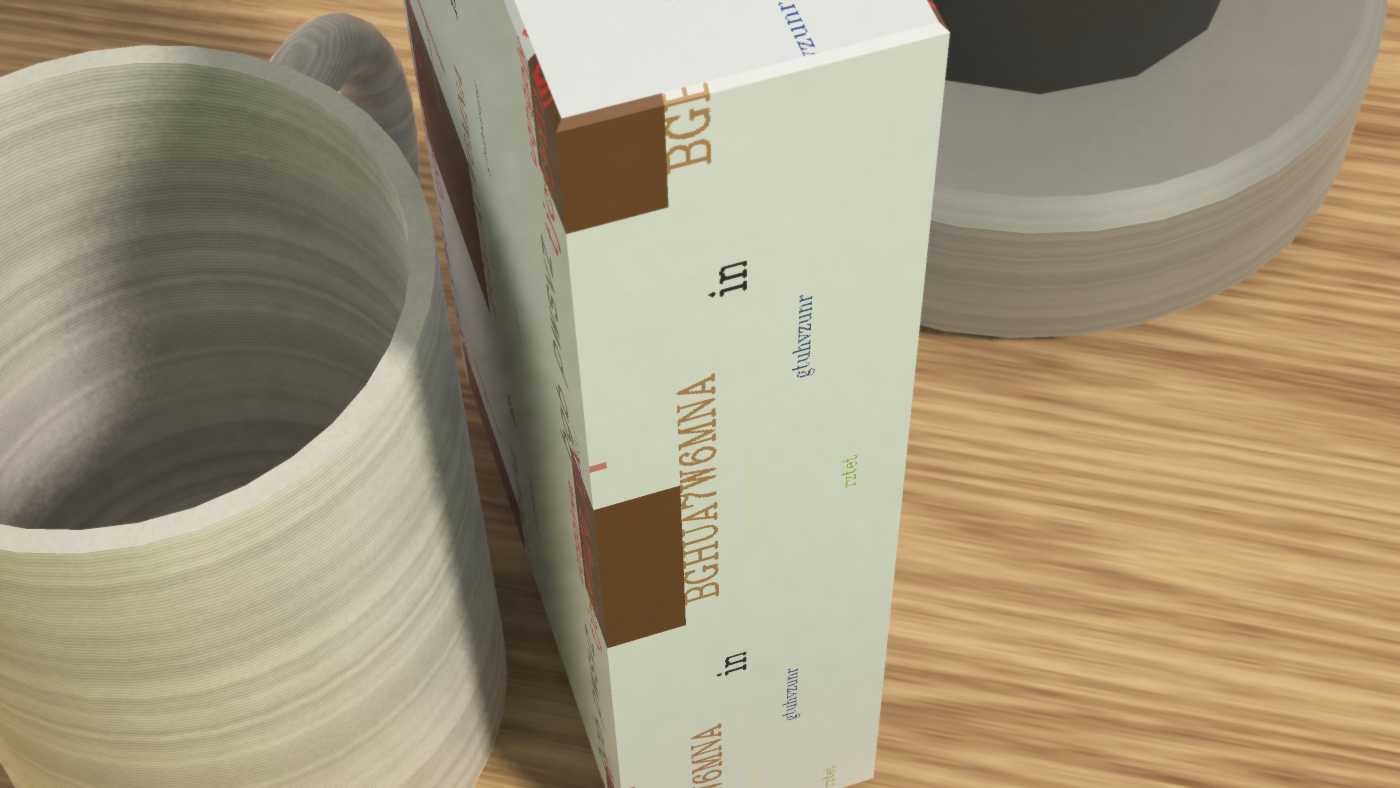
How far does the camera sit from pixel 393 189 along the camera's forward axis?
0.28 meters

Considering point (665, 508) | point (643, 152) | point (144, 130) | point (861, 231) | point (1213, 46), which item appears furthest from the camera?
point (1213, 46)

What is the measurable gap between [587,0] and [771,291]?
0.124 ft

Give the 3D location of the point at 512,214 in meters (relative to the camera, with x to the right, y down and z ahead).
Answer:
(-0.021, -0.020, 0.253)

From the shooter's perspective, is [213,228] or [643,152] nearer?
[643,152]

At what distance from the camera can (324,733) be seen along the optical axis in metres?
0.29

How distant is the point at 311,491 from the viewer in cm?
25.2

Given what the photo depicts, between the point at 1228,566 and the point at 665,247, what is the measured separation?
0.17 meters

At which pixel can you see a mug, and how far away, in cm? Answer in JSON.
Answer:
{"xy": [200, 373], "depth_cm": 33.9}

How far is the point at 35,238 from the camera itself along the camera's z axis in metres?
0.30

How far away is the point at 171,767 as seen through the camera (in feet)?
0.94

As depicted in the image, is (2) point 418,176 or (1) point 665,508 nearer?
(1) point 665,508

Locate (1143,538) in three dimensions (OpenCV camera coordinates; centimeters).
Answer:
(7.0, 2.3, 35.9)

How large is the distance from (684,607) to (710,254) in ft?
0.22

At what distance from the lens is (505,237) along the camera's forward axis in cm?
26.6

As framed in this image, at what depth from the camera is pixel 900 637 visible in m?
0.35

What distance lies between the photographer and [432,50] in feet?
0.95

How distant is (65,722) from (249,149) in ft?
0.25
